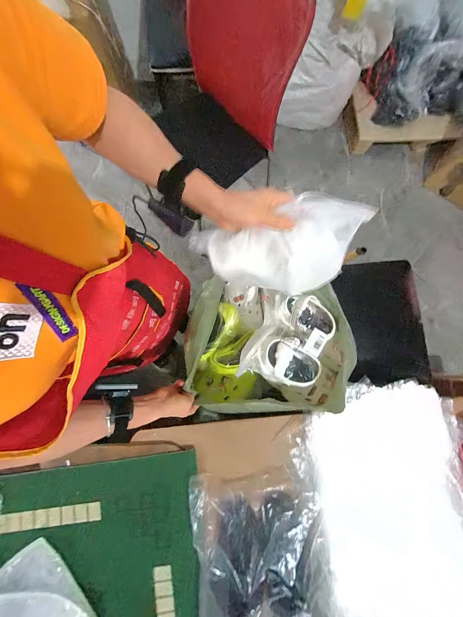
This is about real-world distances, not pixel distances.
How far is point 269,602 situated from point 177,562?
22.3 centimetres

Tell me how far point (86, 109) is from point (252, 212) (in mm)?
207

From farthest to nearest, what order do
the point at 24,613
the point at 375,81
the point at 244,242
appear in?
1. the point at 375,81
2. the point at 24,613
3. the point at 244,242

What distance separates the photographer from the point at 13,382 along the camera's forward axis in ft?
0.579

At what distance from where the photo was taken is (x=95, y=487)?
1.921ft

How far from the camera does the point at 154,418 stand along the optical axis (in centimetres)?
43.2

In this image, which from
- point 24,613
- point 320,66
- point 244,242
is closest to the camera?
point 244,242

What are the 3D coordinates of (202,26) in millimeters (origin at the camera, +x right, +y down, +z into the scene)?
(-101, -994, 806)

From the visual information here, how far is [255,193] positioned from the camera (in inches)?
12.66

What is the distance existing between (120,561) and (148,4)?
2065 millimetres

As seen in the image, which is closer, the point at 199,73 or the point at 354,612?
the point at 354,612

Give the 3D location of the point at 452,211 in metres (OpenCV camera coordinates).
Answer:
(1.324, -0.584, 1.395)

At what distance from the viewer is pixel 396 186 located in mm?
1473

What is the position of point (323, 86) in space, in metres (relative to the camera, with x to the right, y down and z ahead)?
(0.492, -1.185, 1.228)

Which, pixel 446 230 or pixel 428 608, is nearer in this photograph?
pixel 428 608

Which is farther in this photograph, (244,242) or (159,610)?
(159,610)

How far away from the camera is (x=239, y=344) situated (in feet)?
2.156

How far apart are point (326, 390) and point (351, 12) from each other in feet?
5.127

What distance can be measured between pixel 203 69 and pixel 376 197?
1.047m

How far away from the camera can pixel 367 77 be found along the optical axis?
132.5 centimetres

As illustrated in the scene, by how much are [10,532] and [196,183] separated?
886mm

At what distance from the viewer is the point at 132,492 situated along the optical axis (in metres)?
0.583

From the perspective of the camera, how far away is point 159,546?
570mm
